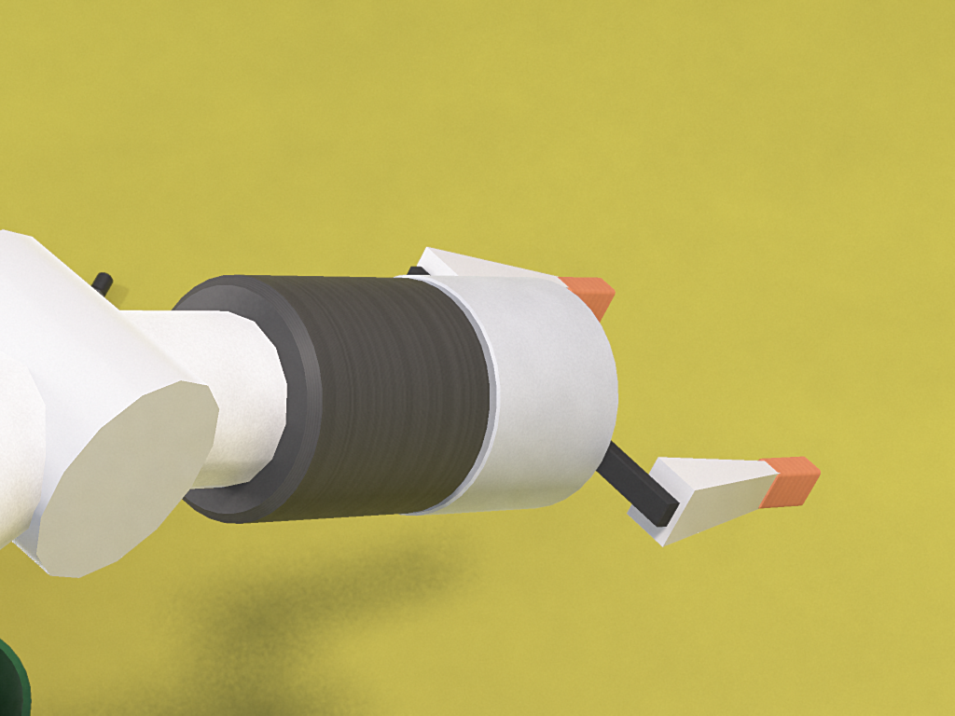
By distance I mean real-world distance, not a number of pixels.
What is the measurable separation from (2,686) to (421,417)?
0.33 m

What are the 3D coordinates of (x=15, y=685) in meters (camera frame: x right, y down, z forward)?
(-0.169, 0.120, 1.226)

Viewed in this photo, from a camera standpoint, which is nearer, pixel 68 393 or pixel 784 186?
pixel 68 393

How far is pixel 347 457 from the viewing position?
95.3cm

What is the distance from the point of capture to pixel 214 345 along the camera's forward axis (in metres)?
0.93

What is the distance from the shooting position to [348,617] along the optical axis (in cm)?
134.5

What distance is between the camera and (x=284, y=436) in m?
0.94

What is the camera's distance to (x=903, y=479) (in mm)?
1392

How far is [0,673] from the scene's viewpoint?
123.5cm

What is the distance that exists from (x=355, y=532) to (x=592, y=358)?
13.96 inches

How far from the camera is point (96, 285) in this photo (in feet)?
4.70

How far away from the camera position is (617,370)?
4.663 feet

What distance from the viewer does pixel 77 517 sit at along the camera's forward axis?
885 mm

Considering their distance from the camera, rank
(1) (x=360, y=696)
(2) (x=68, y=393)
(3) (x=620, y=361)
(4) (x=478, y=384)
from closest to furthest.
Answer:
(2) (x=68, y=393) → (4) (x=478, y=384) → (1) (x=360, y=696) → (3) (x=620, y=361)

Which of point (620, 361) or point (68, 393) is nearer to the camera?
point (68, 393)

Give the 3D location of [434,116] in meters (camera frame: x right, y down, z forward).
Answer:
(-0.019, -0.109, 1.502)

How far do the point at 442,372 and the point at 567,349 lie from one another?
0.06 metres

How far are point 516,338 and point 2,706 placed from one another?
0.34 meters

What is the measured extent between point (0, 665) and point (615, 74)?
1.461 ft

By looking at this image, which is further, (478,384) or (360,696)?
(360,696)

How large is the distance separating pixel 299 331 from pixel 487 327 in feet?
0.26

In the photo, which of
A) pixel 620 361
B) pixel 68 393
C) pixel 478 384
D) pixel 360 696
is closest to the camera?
pixel 68 393

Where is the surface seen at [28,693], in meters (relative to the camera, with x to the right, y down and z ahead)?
(-0.163, 0.121, 1.213)
